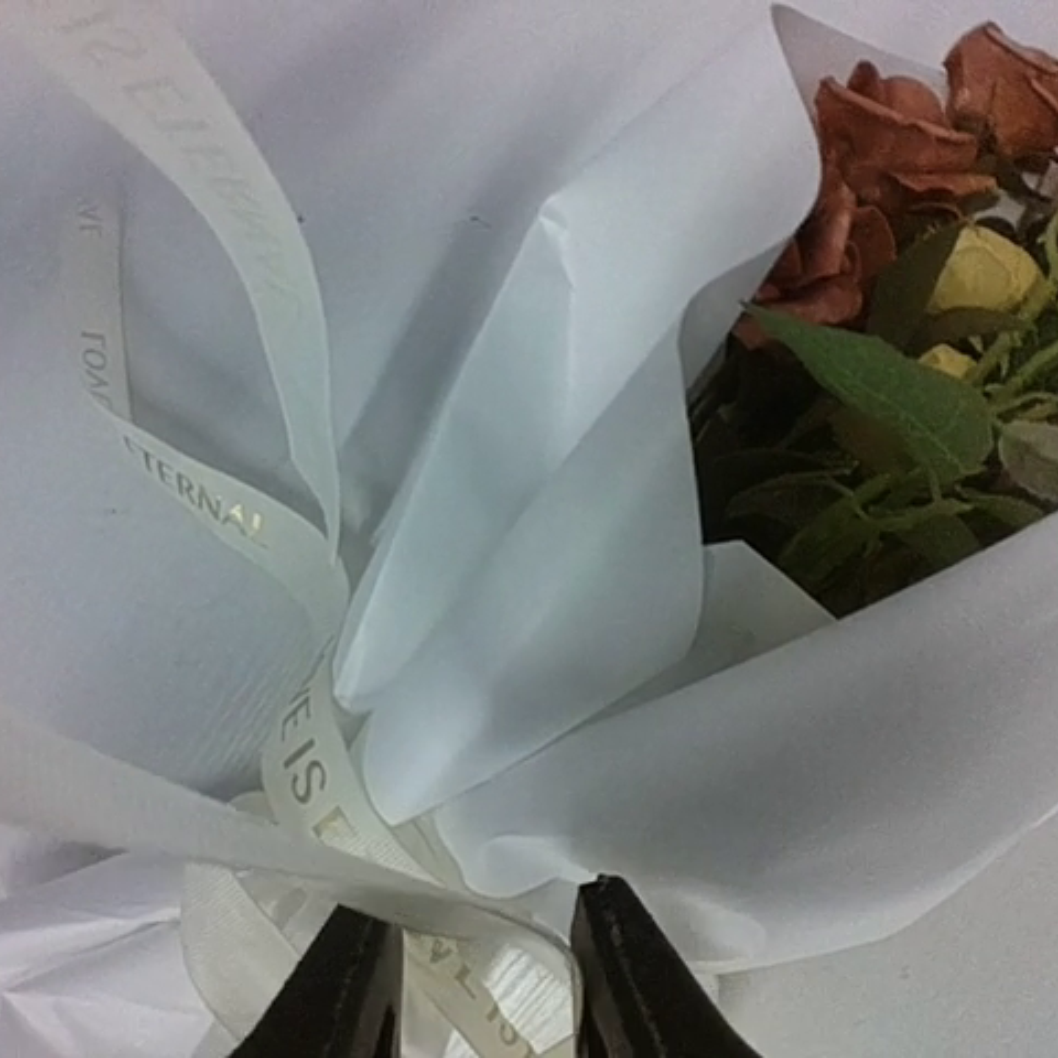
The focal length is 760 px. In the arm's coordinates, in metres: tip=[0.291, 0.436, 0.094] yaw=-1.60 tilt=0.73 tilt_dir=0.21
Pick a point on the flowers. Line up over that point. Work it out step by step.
Flowers: at (920, 155)
Going straight down, the gripper lands at: (526, 876)
Gap right in the picture: about 0.096 m
Gap up in the picture: about 0.147 m
Picture right, in the arm's axes = (cos(yaw), sin(yaw)) = (cos(-1.60), sin(-1.60)) = (-0.029, -1.000)
Picture up, in the arm's axes = (-sin(yaw), cos(yaw)) = (1.000, -0.029)
Move = gap right * picture right + gap up * picture up = 0.096 * (-0.029, -1.000) + 0.147 * (1.000, -0.029) = (0.144, -0.100) m
Goal = tip + move = (0.291, 0.436) + (0.144, -0.100) = (0.435, 0.336) m
Length of the move = sqrt(0.144^2 + (-0.100)^2) = 0.175 m
Lined up already (within 0.02 m)? 0.175 >= 0.02, so no
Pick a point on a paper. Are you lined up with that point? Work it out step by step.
Paper: at (854, 750)
Going straight down, the gripper lands at: (526, 876)
Gap right in the picture: about 0.047 m
Gap up in the picture: about 0.020 m
Picture right, in the arm's axes = (cos(yaw), sin(yaw)) = (cos(-1.60), sin(-1.60)) = (-0.029, -1.000)
Picture up, in the arm's axes = (-sin(yaw), cos(yaw)) = (1.000, -0.029)
Move = gap right * picture right + gap up * picture up = 0.047 * (-0.029, -1.000) + 0.020 * (1.000, -0.029) = (0.019, -0.048) m
Goal = tip + move = (0.291, 0.436) + (0.019, -0.048) = (0.310, 0.388) m
Length of the move = sqrt(0.019^2 + (-0.048)^2) = 0.052 m
Lined up (within 0.02 m)? 0.052 >= 0.02, so no
